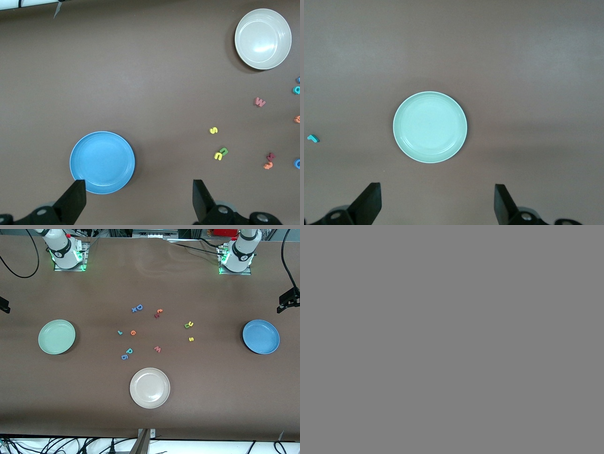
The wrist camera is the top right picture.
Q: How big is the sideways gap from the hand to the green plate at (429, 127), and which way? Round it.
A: left: 0.05 m
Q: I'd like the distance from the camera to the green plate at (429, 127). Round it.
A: 0.54 m
